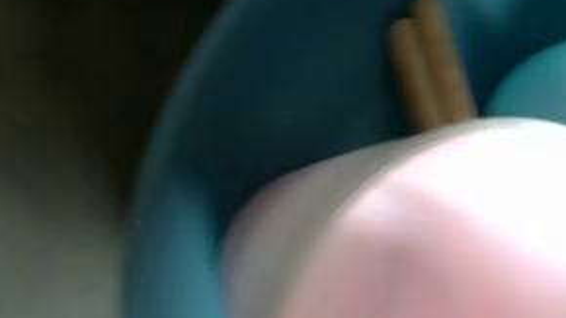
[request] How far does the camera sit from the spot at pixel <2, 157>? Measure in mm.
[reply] Looks like 151 millimeters.
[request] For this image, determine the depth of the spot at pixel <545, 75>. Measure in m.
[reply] It's about 0.160 meters away.
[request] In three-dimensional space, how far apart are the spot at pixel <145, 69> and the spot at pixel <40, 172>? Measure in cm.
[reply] Around 3.6 centimeters, point to point.
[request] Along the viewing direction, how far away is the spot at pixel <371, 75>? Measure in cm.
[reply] About 17.3 centimeters.
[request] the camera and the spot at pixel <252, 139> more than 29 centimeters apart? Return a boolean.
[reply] false
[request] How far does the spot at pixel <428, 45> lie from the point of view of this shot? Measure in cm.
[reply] Maybe 17.1 centimeters.
